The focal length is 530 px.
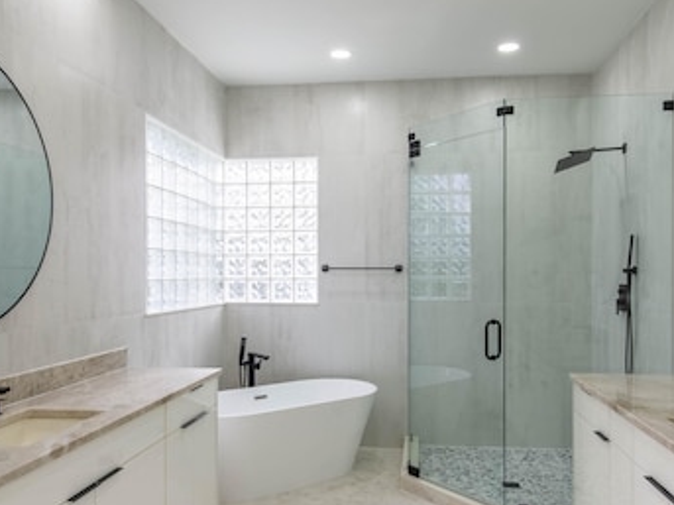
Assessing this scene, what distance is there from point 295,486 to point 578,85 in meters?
3.49

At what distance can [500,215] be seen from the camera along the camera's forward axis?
3.41 meters

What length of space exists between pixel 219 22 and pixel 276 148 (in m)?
1.21

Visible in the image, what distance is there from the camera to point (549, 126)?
11.5 feet

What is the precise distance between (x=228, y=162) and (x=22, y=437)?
114 inches

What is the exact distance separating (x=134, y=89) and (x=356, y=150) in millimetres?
1782

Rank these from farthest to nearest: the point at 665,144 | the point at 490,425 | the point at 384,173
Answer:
the point at 384,173 > the point at 490,425 > the point at 665,144

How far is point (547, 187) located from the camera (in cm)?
352

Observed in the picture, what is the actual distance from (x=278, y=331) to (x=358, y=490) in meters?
1.43

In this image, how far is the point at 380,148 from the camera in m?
4.22

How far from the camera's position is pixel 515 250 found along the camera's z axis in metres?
3.42

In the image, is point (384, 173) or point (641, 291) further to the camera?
point (384, 173)

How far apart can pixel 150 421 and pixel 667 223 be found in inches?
104

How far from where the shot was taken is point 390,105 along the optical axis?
4216 mm

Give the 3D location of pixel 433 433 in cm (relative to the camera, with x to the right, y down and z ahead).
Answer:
(68, 127, 364)

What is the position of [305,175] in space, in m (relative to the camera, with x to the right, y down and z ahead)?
(-0.24, -0.61, 4.36)

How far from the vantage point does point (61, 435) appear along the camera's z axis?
1.59 metres

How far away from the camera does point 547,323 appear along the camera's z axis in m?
3.39

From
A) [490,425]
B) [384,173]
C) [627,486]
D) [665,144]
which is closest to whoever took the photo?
[627,486]

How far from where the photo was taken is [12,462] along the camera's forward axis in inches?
53.5

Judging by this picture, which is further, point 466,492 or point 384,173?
point 384,173

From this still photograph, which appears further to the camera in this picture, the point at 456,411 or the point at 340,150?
the point at 340,150

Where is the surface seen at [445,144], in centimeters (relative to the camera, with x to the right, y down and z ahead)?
(75, -73, 368)
